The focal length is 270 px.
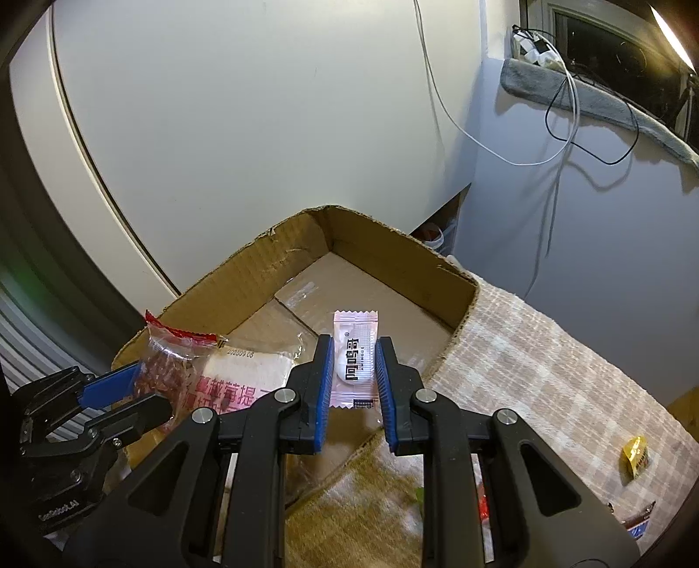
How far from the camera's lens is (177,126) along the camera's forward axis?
14.9 cm

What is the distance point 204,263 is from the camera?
230 millimetres

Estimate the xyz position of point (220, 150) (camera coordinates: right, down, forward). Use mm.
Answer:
(-109, -105, 187)

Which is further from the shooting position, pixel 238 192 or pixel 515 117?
pixel 515 117

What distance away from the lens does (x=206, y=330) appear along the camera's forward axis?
21.1cm

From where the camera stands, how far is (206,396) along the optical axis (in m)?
0.150

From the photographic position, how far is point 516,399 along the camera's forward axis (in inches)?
6.38

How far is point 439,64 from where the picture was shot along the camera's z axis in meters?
0.300

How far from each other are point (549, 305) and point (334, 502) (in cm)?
71.2

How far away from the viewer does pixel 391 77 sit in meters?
0.264

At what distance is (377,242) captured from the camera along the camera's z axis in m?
0.226

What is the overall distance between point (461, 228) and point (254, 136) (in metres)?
0.640

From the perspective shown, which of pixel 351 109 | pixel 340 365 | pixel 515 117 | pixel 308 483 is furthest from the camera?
pixel 515 117

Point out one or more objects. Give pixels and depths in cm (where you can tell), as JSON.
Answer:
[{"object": "small pink sachet", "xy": [355, 358], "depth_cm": 12.1}, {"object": "white wall", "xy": [262, 109], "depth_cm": 19.2}, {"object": "checked cloth", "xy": [546, 372], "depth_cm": 16.9}, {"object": "yellow candy", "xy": [636, 455]}]

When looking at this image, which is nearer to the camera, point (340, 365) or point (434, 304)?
point (340, 365)

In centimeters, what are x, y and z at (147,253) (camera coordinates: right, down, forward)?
(-17.2, -1.9, 18.0)

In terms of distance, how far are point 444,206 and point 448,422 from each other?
66.0 centimetres

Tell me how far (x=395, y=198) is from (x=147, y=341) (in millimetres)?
375
